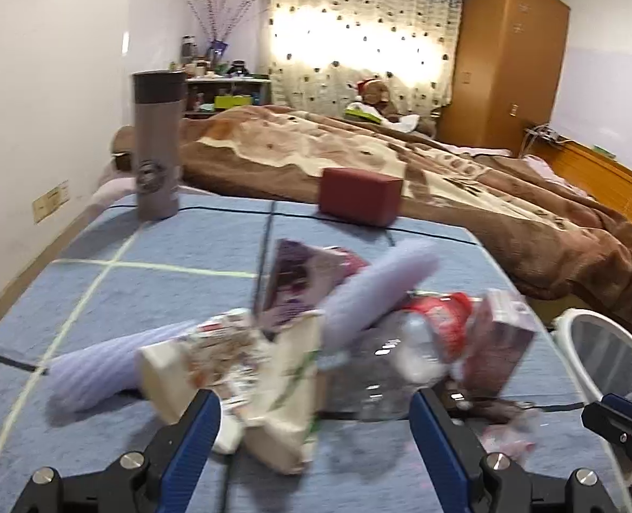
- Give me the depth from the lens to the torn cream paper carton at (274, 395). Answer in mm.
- 163 millimetres
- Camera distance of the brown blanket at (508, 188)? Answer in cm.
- 110.1 centimetres
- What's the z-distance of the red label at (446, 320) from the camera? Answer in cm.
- 21.4 centimetres
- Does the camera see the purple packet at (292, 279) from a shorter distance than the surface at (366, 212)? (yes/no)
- Yes
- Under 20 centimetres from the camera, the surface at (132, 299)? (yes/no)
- No
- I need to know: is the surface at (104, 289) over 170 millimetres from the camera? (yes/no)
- Yes
